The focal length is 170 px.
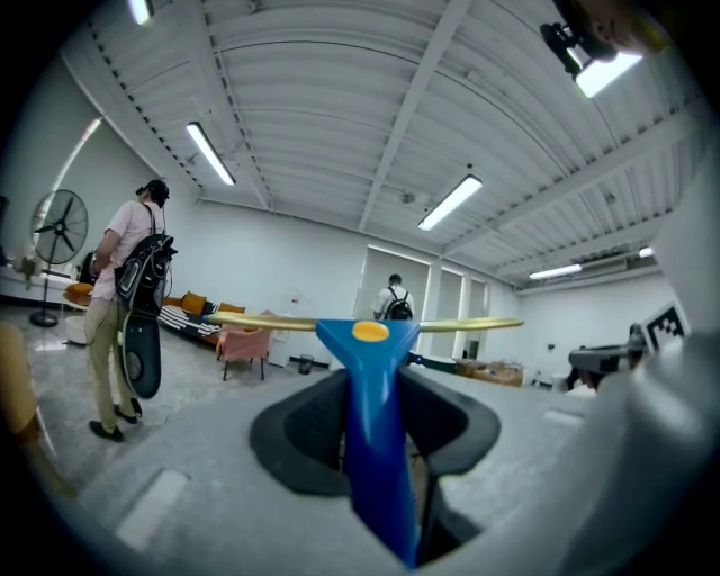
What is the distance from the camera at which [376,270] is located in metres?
3.46

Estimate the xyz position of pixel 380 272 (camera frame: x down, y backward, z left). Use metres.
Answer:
(-0.258, -3.476, -0.275)

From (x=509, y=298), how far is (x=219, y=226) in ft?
24.67

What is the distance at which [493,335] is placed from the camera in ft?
12.49

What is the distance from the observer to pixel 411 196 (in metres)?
1.79

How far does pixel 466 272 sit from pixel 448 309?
1.08 meters

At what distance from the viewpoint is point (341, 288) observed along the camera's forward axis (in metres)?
3.17

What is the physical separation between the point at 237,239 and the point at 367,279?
2.72 metres

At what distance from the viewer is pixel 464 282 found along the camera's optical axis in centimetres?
395.0

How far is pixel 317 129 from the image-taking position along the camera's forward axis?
1406 millimetres

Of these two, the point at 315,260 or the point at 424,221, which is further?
the point at 315,260

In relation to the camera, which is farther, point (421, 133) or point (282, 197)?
point (282, 197)

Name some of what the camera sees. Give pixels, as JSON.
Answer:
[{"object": "squeegee", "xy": [365, 384]}]

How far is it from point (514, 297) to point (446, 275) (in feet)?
8.92

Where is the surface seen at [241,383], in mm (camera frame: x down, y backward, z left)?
(1137, -1545, 1463)

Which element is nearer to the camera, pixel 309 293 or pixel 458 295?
pixel 309 293

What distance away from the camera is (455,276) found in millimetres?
3959

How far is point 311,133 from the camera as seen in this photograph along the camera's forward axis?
145.1 cm
